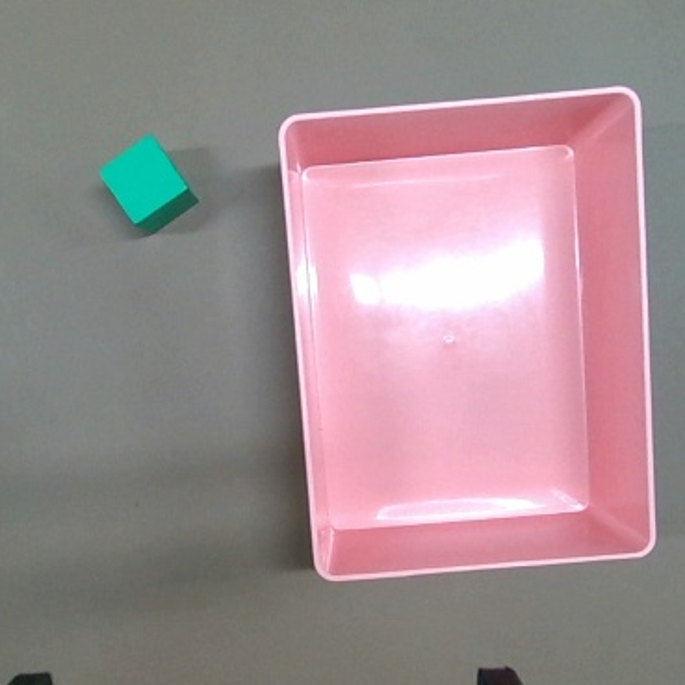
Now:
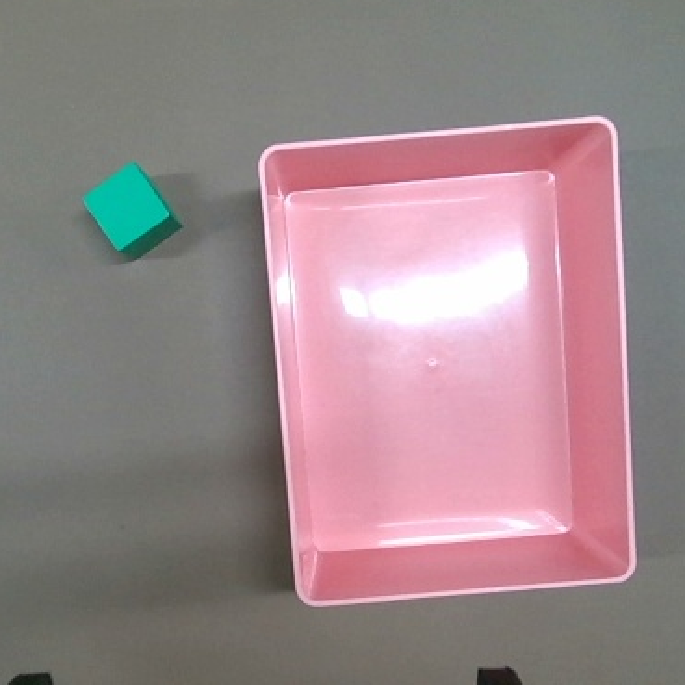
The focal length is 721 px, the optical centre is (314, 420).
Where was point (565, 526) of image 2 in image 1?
[582, 504]
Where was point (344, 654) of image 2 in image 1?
[359, 632]
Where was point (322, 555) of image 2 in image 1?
[338, 533]
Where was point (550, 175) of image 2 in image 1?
[569, 150]
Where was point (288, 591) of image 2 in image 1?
[307, 566]
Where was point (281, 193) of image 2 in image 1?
[299, 168]
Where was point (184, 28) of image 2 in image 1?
[201, 0]
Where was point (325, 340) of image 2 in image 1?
[342, 316]
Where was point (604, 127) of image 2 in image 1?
[627, 97]
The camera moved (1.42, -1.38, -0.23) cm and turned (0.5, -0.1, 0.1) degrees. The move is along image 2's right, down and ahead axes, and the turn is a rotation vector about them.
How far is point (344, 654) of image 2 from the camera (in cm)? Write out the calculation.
Same point in image 1: (359, 632)
Lens distortion: small
Corrected for the turn = (359, 632) rotated by (-0.5, 0.1, -0.1) degrees = (361, 639)
Parallax in x = 361 − 344 = 17 px
Pixels from centre = 361 − 314 = 47 px
Depth = (focal length × move right − pixels from centre × move ahead) / parallax = (721 × 1.42 − 47 × (-0.23)) / 17 = (1023.82 − (-10.81)) / 17 = 1034.63 / 17 = 60.9 cm
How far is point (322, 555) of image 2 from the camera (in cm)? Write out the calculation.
Same point in image 1: (338, 533)
Lens distortion: small
Corrected for the turn = (338, 533) rotated by (-0.5, 0.1, -0.1) degrees = (339, 539)
Parallax in x = 339 − 322 = 17 px
Pixels from centre = 339 − 314 = 25 px
Depth = (focal length × move right − pixels from centre × move ahead) / parallax = (721 × 1.42 − 25 × (-0.23)) / 17 = (1023.82 − (-5.75)) / 17 = 1029.57 / 17 = 60.6 cm
